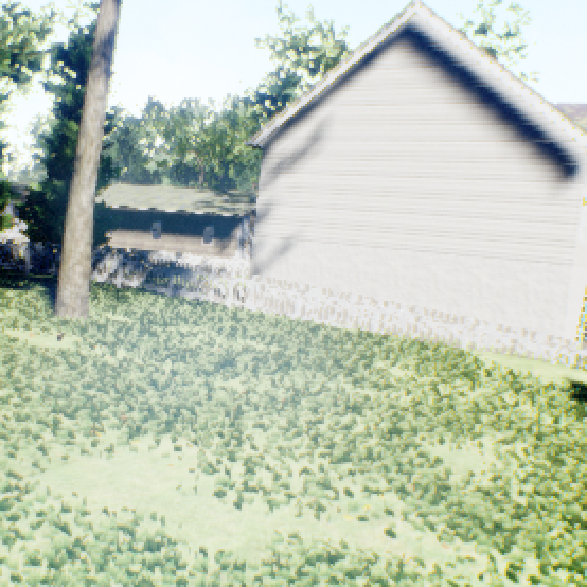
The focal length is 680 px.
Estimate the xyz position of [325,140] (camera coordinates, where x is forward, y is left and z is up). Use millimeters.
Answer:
(23720, -949, 5277)

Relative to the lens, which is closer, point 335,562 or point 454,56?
point 335,562

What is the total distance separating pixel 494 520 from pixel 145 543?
156 inches

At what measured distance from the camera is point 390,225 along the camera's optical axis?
22.9 m

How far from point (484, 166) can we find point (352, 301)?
5684mm

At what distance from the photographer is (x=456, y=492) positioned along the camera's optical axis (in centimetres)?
812

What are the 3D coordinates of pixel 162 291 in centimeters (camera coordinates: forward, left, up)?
(2523, 507, 9)

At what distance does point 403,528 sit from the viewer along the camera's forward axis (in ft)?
22.6

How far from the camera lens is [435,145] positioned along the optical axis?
22.3 metres

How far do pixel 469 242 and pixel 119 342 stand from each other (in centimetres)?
1242

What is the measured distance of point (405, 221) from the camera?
2269cm

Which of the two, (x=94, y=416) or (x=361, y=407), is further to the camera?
(x=361, y=407)

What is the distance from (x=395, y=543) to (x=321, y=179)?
18.4 metres

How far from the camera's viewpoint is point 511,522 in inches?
298

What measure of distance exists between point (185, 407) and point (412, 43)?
56.5 feet

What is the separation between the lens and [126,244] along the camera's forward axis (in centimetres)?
5554

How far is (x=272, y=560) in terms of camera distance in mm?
5596

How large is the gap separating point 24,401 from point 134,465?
2054mm

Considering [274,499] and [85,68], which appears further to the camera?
[85,68]

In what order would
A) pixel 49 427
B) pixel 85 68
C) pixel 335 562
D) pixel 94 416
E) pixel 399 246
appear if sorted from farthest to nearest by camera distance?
pixel 85 68 → pixel 399 246 → pixel 94 416 → pixel 49 427 → pixel 335 562

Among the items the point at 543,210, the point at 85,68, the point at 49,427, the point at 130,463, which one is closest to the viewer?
the point at 130,463

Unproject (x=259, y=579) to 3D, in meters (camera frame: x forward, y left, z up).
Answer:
(5.28, 0.29, -2.19)

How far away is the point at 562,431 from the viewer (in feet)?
39.5
